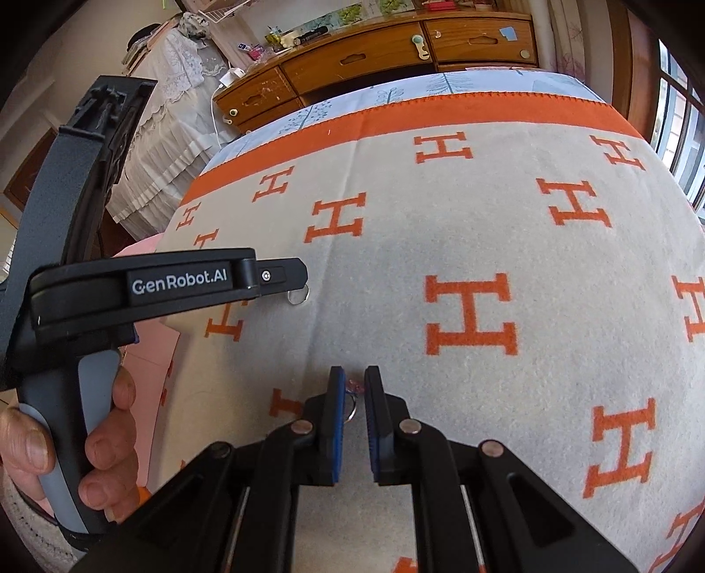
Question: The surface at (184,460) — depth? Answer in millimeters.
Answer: 154 millimeters

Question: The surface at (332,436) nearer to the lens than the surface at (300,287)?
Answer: Yes

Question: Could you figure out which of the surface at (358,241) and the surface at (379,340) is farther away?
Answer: The surface at (358,241)

